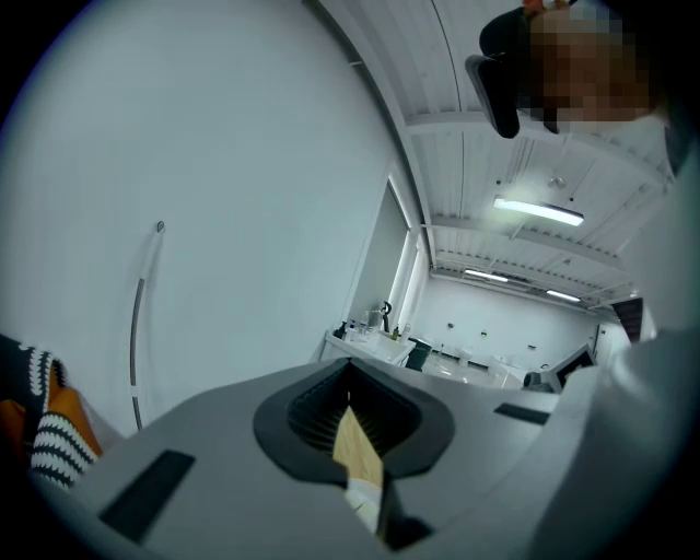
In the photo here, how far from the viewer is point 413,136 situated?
1.329 metres

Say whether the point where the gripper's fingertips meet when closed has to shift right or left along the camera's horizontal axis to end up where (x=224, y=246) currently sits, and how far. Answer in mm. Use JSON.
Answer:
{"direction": "left", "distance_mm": 448}

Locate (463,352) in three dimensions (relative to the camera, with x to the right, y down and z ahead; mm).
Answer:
(3129, 2021, 3800)

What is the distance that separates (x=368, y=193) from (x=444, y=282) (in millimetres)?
4119

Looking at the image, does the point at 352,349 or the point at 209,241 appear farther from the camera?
the point at 352,349

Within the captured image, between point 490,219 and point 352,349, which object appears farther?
point 490,219

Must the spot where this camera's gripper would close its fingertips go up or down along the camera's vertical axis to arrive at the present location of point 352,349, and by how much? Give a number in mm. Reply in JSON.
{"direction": "down", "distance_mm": 388}

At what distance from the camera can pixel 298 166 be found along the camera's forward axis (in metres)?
0.658

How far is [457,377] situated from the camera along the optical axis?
2927 mm

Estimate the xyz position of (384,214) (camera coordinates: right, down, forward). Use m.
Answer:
(0.407, -0.753, 1.824)

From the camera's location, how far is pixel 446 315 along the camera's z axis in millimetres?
4151

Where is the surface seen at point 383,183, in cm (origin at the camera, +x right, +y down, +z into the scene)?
(30.7, -87.5, 135.6)

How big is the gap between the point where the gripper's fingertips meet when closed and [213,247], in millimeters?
612

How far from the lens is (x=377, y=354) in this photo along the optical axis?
1001 mm

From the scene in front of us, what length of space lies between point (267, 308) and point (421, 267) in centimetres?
363.7

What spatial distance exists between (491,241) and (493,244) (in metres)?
0.134

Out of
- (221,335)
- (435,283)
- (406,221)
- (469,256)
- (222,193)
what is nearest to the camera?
(222,193)

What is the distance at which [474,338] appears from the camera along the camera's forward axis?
12.467ft

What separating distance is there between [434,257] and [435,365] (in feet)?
8.713

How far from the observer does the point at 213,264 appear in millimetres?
476

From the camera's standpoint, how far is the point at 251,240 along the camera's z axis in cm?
57.5

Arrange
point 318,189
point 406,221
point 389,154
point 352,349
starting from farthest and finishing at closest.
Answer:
1. point 406,221
2. point 389,154
3. point 352,349
4. point 318,189

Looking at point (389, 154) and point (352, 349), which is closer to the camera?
point (352, 349)

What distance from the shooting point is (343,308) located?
123.0 cm

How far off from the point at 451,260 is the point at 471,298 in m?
1.347

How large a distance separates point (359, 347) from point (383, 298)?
4.459ft

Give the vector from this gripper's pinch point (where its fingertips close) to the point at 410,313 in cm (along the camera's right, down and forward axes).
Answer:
(147.1, 76.7, 369.7)
